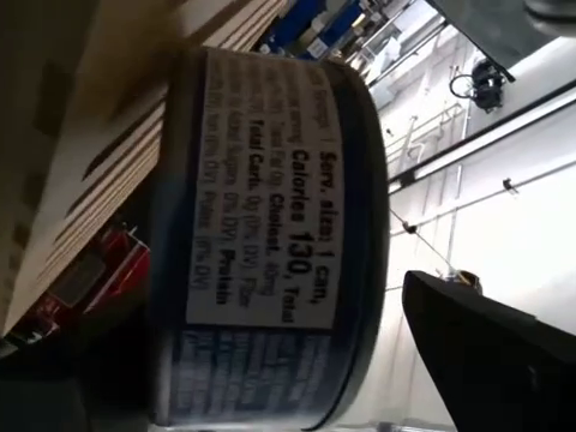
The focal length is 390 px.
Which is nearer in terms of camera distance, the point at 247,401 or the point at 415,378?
the point at 247,401

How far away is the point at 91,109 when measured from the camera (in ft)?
0.214

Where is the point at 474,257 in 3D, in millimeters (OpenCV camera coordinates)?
(1557, 348, 3383)

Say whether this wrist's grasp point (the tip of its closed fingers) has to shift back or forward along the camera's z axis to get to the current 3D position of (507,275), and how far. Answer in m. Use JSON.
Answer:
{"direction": "forward", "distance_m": 2.949}

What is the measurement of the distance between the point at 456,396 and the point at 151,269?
2.76 inches

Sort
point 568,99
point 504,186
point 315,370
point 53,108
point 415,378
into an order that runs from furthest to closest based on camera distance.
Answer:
point 504,186
point 415,378
point 568,99
point 315,370
point 53,108

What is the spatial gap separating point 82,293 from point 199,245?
3301 millimetres

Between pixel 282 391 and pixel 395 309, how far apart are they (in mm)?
3782

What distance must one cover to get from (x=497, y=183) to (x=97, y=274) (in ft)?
11.743

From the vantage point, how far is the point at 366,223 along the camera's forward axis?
0.246ft

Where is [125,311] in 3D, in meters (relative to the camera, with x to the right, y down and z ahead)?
(-0.033, 0.019, 0.075)

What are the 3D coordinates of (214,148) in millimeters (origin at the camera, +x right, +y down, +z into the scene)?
(-14, -12, 71)

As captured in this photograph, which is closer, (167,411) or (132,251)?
(167,411)

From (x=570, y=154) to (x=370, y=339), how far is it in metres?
3.986

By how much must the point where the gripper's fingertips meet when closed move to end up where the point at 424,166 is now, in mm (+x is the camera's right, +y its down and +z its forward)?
(1127, -435, 3234)

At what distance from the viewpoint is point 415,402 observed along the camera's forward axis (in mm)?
2916

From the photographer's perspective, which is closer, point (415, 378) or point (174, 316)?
point (174, 316)

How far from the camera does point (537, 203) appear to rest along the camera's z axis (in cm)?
327.6

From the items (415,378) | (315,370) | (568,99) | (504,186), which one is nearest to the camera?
(315,370)

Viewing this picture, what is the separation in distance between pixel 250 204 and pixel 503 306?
2.20 inches

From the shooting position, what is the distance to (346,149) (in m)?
0.078

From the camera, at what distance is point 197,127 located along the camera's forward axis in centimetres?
7.1

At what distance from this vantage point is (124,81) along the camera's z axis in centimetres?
6.9

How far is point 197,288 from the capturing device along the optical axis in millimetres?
68

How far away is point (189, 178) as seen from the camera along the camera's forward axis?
68 mm

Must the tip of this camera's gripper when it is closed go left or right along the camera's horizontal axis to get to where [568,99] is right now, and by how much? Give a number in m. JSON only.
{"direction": "right", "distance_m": 1.804}

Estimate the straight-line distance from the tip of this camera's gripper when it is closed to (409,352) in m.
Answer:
3.464
